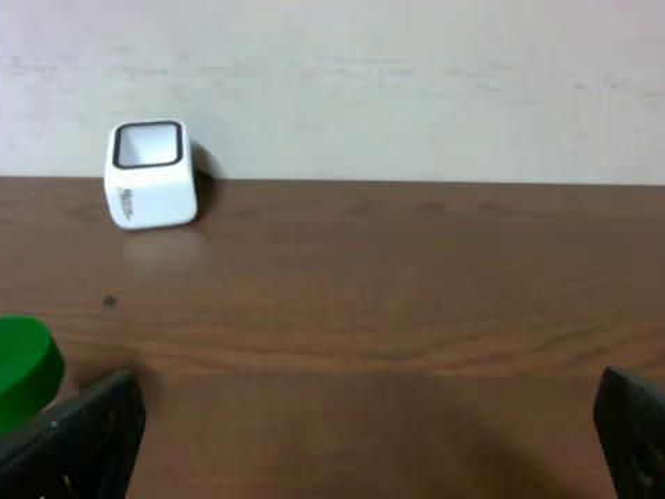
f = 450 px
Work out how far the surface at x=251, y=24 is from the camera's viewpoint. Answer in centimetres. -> 52.4 centimetres
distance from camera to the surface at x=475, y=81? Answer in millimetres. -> 538 millimetres
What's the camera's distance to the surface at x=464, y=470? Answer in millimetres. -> 250 millimetres
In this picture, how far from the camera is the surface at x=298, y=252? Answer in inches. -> 17.9 inches
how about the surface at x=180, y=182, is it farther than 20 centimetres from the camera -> yes
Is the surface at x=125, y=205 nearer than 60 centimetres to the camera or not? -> yes
